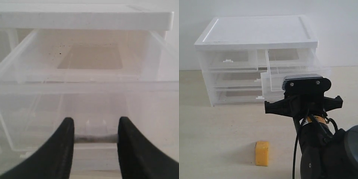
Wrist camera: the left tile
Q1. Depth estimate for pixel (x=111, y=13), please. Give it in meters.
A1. Approximately 0.188 m.

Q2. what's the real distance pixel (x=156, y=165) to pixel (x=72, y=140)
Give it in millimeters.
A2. Approximately 39 mm.

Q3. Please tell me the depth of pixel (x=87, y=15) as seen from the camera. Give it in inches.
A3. Approximately 7.5 in.

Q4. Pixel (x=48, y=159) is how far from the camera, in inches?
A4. Approximately 2.9 in.

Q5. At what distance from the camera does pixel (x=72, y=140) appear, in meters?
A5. Approximately 0.089 m.

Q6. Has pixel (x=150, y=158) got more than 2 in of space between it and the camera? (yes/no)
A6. Yes.

